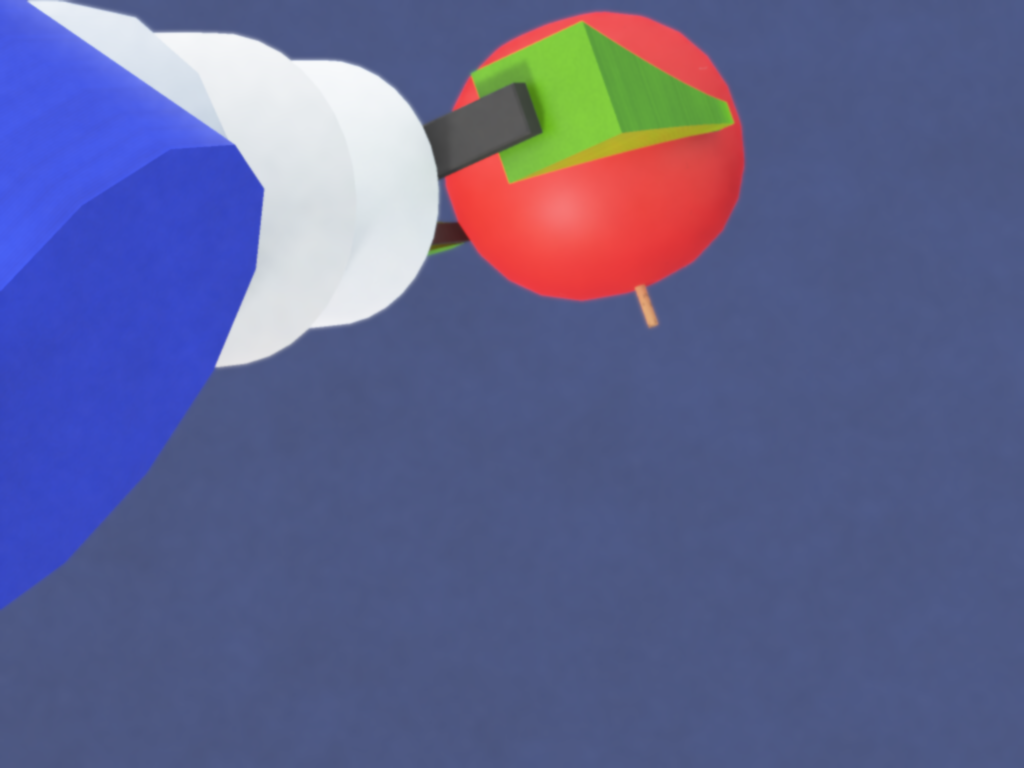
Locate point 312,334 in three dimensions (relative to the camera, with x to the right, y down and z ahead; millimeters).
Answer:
(-104, -26, 2048)

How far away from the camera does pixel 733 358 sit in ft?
6.686

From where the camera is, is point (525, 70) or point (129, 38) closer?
point (129, 38)

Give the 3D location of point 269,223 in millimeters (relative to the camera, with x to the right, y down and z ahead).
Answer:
(-47, -31, 759)

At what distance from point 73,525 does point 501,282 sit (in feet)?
4.422

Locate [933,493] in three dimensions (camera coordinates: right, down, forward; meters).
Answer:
(0.215, 0.056, 2.001)

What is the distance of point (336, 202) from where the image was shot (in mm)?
779

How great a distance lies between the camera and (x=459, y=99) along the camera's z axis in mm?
936

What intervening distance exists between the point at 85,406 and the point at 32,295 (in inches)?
1.91

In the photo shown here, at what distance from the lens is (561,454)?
2014 millimetres

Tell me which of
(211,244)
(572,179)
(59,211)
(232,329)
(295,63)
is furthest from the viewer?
(572,179)

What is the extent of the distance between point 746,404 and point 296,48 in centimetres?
32.4

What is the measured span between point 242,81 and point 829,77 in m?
1.371

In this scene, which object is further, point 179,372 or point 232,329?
point 232,329

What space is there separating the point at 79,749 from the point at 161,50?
1.235 m

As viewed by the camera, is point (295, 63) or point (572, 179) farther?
point (572, 179)

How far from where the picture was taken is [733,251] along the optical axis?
2067mm

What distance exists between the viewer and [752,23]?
213.2 centimetres

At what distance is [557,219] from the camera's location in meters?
0.913

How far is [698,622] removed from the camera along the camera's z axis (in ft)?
6.462

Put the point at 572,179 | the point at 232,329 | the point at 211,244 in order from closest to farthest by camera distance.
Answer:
the point at 211,244, the point at 232,329, the point at 572,179

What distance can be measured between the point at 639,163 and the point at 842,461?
1113 millimetres

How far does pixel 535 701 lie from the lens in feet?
6.402
